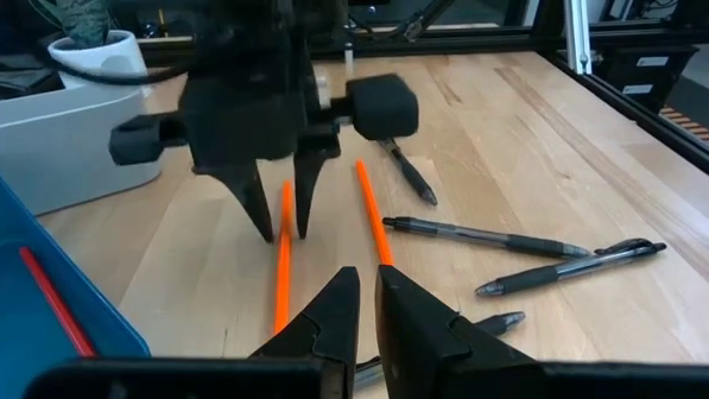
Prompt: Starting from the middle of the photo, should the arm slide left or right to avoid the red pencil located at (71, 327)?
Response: right

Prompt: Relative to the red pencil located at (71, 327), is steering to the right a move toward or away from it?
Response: away from

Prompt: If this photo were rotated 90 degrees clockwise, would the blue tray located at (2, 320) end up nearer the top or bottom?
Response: top

